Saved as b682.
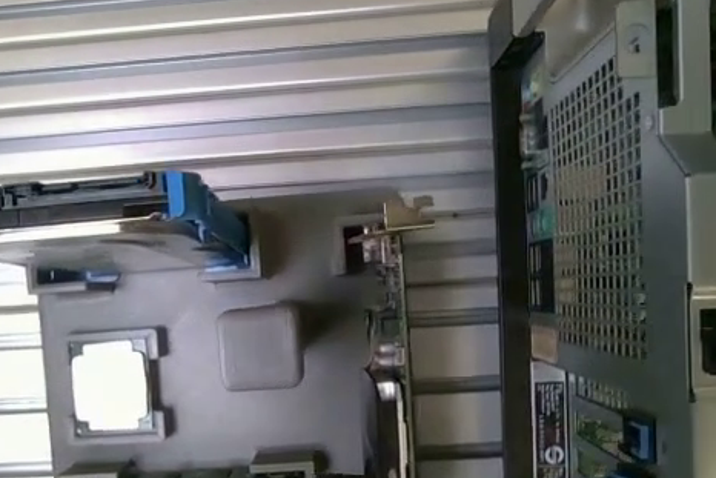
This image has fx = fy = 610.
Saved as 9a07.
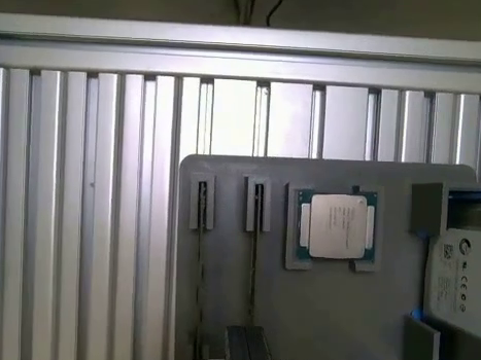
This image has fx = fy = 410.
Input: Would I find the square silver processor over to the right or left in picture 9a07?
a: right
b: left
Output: a: right
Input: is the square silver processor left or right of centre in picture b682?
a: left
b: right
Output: a: left
